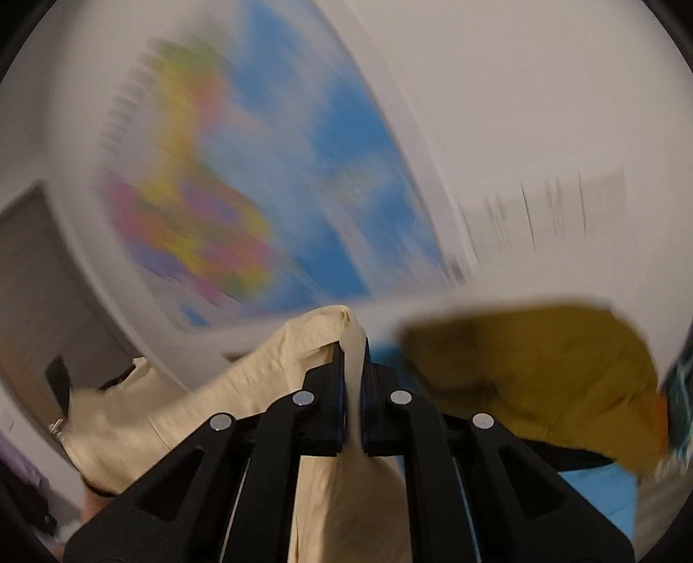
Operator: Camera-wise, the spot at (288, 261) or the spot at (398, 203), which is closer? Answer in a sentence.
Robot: Of the spot at (398, 203) and the spot at (288, 261), the one nearer the lens is the spot at (398, 203).
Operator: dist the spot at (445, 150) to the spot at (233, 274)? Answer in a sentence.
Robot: Between the spot at (445, 150) and the spot at (233, 274), the distance is 46.3 cm.
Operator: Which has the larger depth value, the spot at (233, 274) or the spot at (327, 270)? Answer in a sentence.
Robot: As for the spot at (233, 274) and the spot at (327, 270), the farther away is the spot at (233, 274).
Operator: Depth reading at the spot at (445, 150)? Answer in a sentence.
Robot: In camera coordinates, the spot at (445, 150) has a depth of 25.3 cm.
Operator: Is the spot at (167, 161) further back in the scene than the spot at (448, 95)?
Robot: Yep
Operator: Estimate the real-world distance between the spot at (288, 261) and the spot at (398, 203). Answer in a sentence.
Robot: Measured point to point, the spot at (288, 261) and the spot at (398, 203) are 21.9 cm apart.
